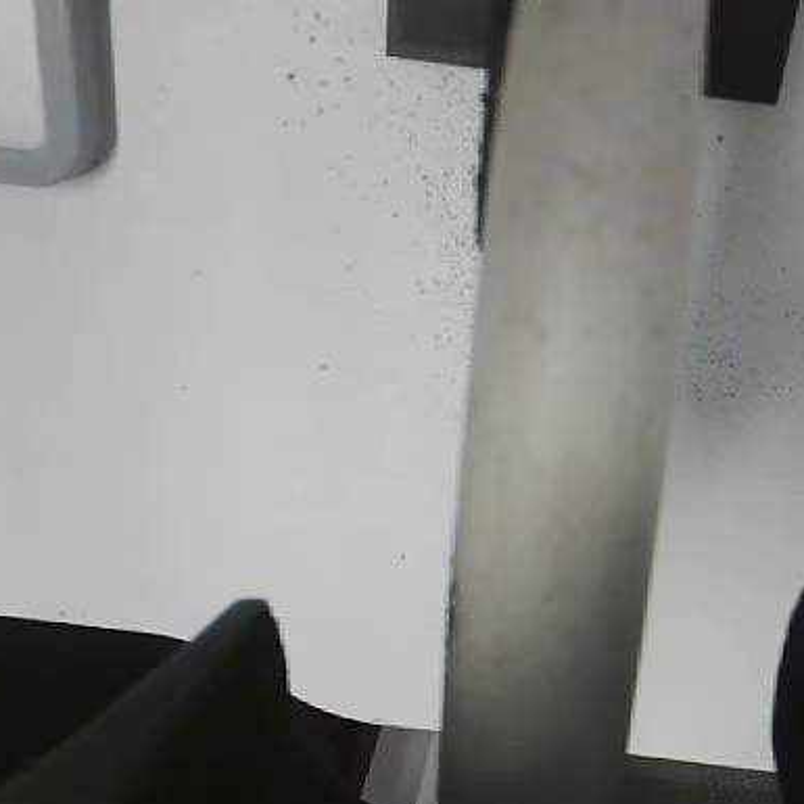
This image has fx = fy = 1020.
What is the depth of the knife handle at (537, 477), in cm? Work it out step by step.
Physical span ≈ 1.8 cm
Opposite edges: (462, 470), (660, 489)
Span in pixels = √((660 − 462)² + (489 − 470)²) = 199 px
Depth = focal length × physical span / span in pixels = 1020 × 1.8 / 199 = 9.2 cm
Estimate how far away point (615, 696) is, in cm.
10.0
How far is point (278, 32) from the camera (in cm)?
20.6
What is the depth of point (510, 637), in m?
0.095
